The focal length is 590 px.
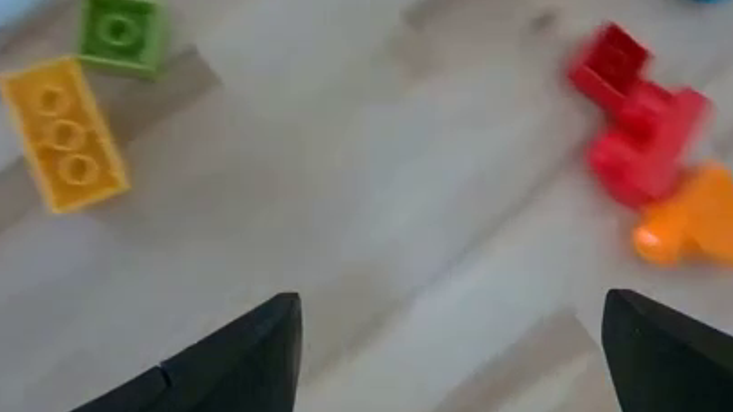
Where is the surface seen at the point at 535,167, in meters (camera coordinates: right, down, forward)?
(0.092, -0.021, 0.314)

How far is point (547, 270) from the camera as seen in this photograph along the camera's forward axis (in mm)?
312

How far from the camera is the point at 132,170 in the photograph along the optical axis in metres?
0.287

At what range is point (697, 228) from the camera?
29.2 cm

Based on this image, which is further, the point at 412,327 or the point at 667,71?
the point at 667,71

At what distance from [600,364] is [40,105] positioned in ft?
1.000

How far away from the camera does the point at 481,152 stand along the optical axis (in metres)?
0.310

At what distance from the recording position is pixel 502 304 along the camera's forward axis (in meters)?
0.307

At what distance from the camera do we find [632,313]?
9.1cm

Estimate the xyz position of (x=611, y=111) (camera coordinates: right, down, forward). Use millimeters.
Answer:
(136, -53, 318)

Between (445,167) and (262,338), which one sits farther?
(445,167)

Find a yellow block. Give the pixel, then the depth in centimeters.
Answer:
(64, 134), 26.5 centimeters

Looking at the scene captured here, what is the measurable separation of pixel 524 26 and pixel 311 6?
0.380 ft

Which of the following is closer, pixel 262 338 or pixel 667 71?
pixel 262 338

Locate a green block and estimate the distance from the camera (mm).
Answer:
[118,33], 273 mm

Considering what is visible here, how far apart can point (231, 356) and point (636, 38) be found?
324 mm

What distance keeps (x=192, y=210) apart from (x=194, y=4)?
0.102m

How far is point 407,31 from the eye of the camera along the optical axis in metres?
0.308

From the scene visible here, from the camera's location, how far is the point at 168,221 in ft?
0.944
